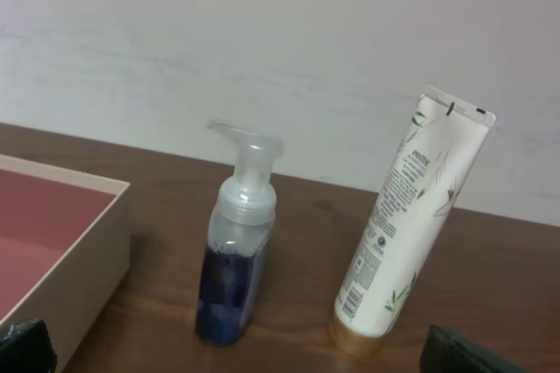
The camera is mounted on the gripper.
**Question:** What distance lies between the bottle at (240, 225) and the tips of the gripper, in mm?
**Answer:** 167

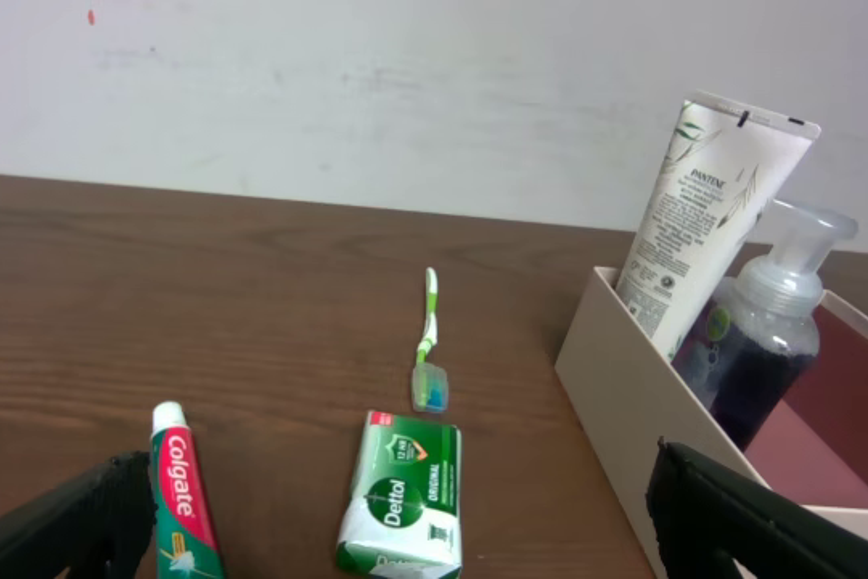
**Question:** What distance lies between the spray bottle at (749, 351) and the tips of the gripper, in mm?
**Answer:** 290

